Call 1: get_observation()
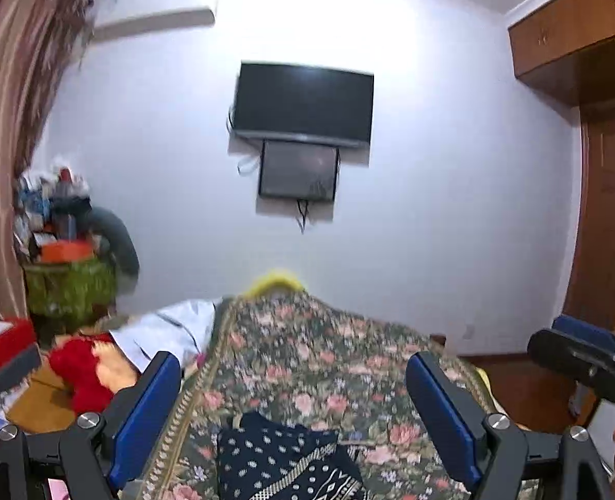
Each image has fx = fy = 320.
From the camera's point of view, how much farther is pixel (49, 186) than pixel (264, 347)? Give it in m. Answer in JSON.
{"answer_m": 0.49}
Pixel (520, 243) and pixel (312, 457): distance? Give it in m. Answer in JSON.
{"answer_m": 2.08}
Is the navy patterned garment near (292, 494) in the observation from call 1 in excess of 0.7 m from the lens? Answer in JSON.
{"answer": false}
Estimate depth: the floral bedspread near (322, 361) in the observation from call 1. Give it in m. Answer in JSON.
{"answer_m": 0.85}
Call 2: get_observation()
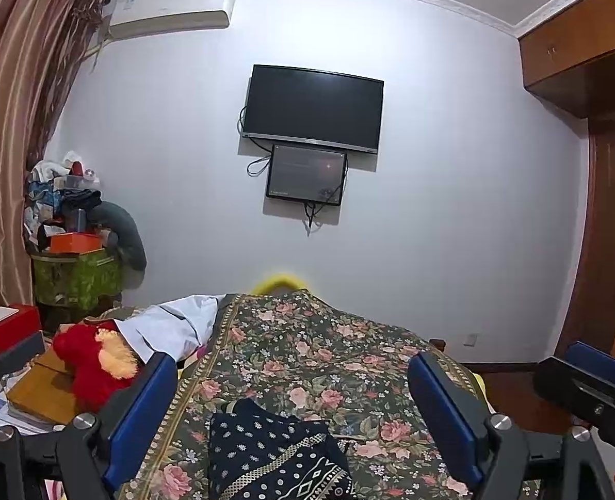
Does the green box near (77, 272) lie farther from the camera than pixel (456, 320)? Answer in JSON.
{"answer": false}
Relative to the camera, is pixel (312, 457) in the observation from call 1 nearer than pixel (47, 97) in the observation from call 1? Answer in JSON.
{"answer": true}
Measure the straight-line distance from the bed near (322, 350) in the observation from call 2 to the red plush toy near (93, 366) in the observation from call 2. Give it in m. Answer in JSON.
{"answer_m": 0.63}
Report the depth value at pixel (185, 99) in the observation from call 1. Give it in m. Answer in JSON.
{"answer_m": 1.59}
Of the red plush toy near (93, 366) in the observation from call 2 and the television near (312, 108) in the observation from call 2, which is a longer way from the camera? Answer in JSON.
{"answer": "television"}
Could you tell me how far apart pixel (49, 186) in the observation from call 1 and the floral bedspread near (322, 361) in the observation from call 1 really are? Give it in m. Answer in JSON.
{"answer_m": 1.71}
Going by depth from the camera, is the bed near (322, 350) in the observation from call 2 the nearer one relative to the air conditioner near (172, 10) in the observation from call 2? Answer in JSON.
{"answer": true}
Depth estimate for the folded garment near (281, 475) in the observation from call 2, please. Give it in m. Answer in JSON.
{"answer_m": 0.34}
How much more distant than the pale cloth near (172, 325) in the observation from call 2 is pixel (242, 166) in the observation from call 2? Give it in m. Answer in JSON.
{"answer_m": 0.88}
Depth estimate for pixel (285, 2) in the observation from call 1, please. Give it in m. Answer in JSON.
{"answer_m": 1.52}
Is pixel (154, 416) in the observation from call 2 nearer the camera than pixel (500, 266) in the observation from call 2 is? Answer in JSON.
{"answer": true}
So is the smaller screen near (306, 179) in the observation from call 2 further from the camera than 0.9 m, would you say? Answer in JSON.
{"answer": true}
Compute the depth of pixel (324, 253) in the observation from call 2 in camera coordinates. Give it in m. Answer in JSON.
{"answer_m": 1.79}
